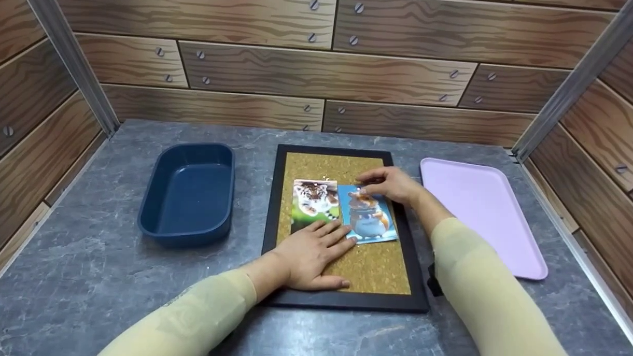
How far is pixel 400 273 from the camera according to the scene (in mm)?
533

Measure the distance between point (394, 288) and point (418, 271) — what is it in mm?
61

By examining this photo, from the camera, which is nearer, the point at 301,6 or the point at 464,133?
the point at 301,6

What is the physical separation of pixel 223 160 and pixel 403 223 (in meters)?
0.449

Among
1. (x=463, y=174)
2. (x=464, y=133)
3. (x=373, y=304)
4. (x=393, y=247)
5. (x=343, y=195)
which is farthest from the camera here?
(x=464, y=133)

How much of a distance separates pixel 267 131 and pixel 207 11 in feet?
1.045

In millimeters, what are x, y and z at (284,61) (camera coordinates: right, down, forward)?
(-75, -280, 670)

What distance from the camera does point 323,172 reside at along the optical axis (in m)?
0.693

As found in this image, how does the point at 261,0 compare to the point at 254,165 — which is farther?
the point at 254,165

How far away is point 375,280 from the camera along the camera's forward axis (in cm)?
52.1

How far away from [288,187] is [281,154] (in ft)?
0.354

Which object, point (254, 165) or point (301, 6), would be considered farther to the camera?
point (254, 165)

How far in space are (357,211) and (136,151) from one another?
0.572 m

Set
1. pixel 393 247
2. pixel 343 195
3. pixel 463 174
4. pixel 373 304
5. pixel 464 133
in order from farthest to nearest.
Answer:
pixel 464 133 → pixel 463 174 → pixel 343 195 → pixel 393 247 → pixel 373 304

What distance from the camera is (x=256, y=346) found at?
1.471 feet

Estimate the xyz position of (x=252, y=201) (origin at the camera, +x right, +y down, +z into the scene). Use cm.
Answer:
(-14.5, 5.3, 63.2)

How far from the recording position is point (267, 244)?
1.798ft

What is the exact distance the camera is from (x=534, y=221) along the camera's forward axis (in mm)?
666

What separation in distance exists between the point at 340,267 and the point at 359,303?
2.68 inches

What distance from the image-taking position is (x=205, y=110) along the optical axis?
0.770 meters

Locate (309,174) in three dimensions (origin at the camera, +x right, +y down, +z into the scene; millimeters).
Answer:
(-18, -8, 683)

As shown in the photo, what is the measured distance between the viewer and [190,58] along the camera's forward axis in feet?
2.172

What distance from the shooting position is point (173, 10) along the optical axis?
0.587m
